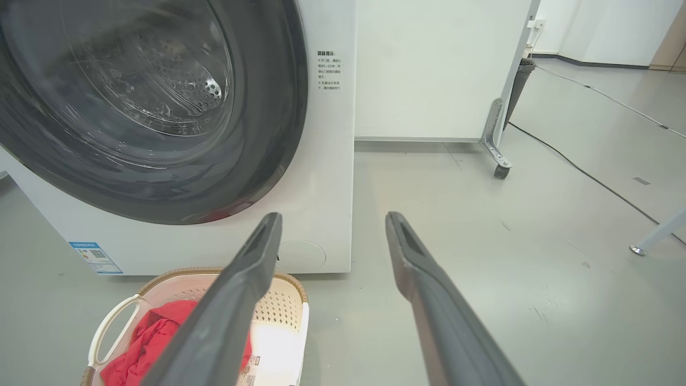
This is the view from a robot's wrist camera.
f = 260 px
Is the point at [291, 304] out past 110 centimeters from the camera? no
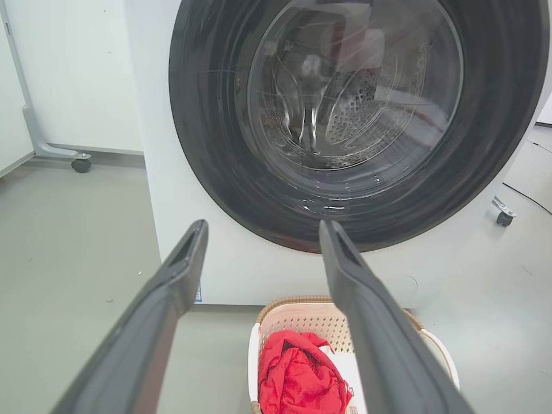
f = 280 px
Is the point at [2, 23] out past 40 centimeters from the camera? yes
